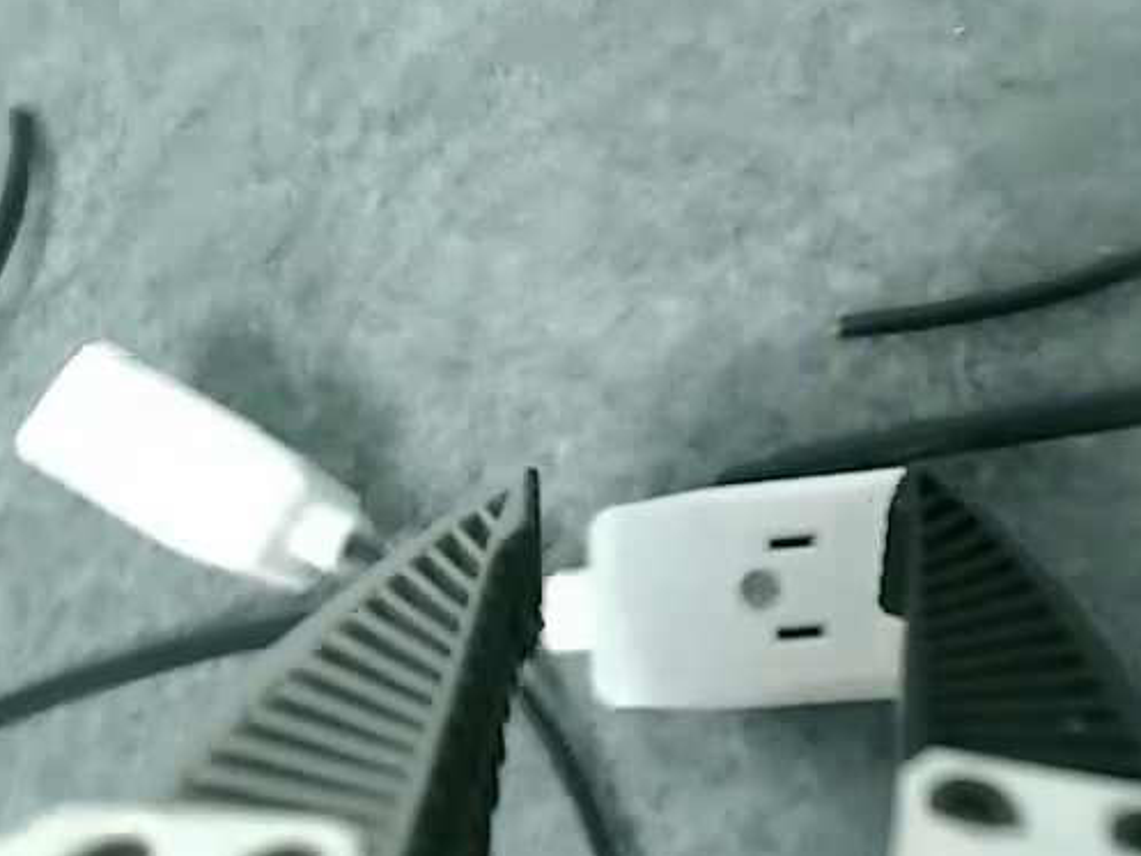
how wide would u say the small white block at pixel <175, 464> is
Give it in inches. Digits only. 0.9
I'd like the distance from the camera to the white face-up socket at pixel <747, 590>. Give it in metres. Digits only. 0.141
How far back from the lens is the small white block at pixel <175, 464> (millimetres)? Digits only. 162
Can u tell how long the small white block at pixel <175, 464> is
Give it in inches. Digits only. 2.2
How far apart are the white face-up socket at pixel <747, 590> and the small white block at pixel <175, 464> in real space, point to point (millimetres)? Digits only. 91
